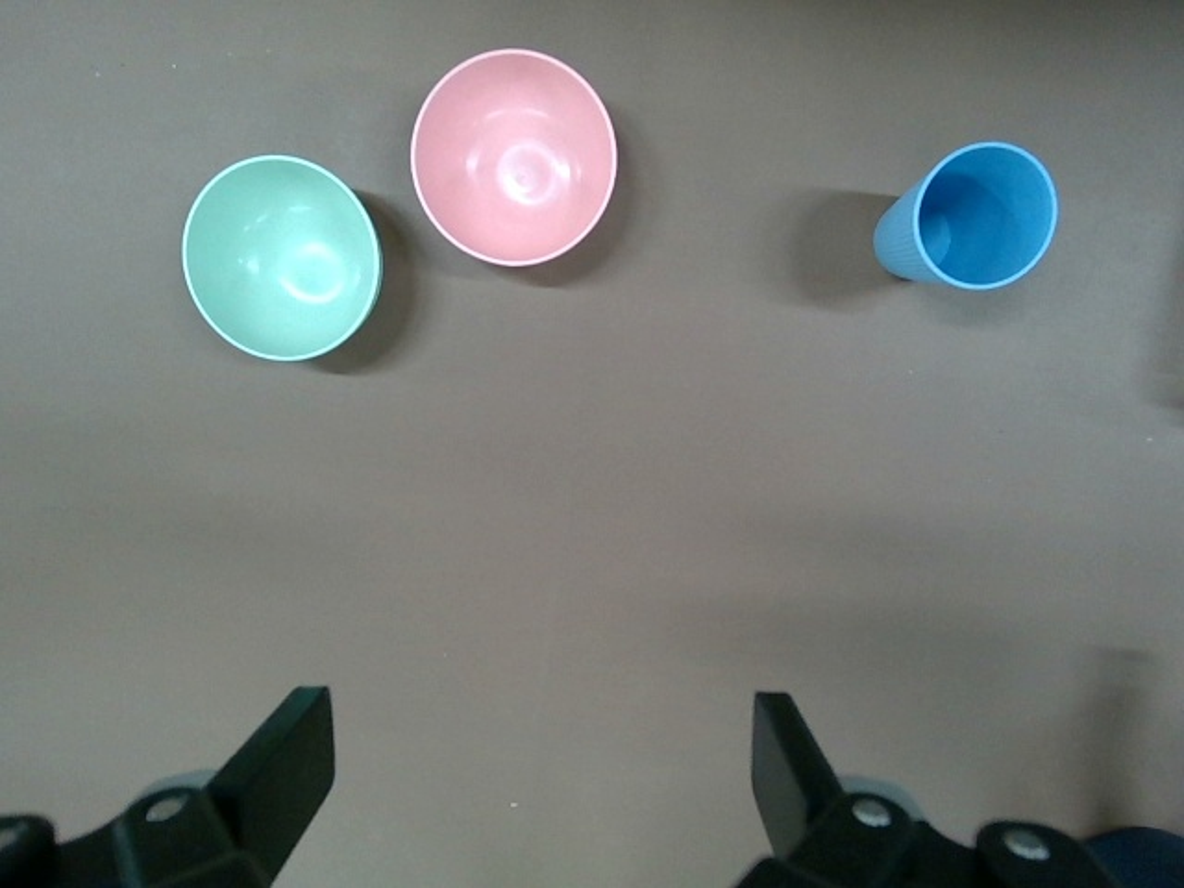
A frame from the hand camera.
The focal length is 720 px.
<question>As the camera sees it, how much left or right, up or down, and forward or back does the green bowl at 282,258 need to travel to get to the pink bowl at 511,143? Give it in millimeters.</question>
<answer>right by 171 millimeters, then up by 76 millimeters, then back by 20 millimeters</answer>
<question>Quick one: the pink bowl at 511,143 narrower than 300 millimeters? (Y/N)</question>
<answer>Y</answer>
